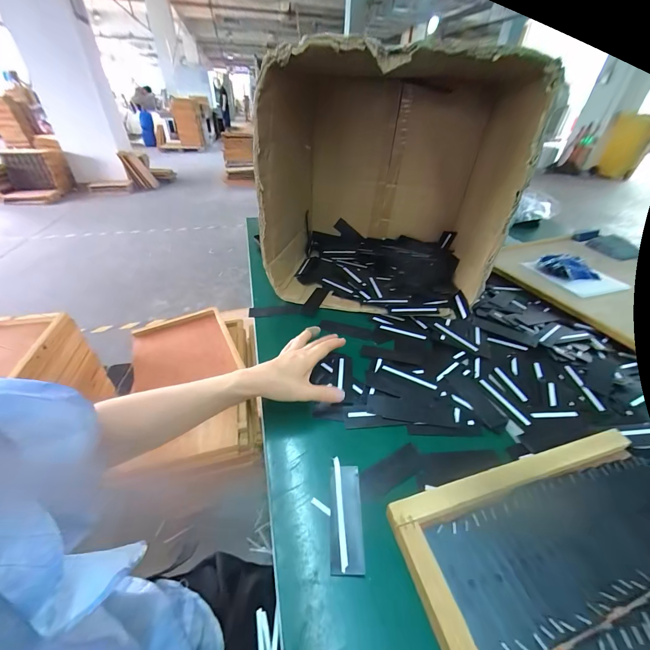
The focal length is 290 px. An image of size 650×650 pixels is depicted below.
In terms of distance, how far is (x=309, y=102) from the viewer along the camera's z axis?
525mm

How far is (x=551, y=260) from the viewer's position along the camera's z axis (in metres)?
0.706

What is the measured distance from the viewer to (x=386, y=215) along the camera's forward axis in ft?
2.386

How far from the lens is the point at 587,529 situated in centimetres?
27.5

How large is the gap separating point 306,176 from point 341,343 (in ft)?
1.480

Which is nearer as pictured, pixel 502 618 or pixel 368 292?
pixel 502 618

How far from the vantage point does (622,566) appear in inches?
9.99

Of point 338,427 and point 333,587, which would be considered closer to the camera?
point 333,587

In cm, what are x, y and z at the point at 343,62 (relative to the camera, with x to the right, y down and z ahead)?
(2.6, -37.4, 41.2)

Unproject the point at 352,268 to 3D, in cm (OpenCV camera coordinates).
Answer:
(6.3, -13.0, 67.0)

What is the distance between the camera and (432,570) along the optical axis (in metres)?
0.239

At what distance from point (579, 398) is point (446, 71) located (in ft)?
2.102

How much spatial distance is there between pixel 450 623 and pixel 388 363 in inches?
11.10

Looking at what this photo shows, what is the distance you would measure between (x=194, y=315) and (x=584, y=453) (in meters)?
1.127

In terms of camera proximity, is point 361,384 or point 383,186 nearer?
point 361,384

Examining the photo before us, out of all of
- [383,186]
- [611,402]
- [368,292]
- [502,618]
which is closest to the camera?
[502,618]

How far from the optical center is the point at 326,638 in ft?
0.732

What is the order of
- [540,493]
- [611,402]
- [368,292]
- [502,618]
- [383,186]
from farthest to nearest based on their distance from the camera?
[383,186] → [368,292] → [611,402] → [540,493] → [502,618]

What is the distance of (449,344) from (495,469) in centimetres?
21.5

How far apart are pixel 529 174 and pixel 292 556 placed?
1.756 ft

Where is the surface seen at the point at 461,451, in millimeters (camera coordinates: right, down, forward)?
(162, 150, 343)

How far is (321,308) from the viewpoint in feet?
1.863

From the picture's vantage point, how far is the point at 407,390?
0.406 m
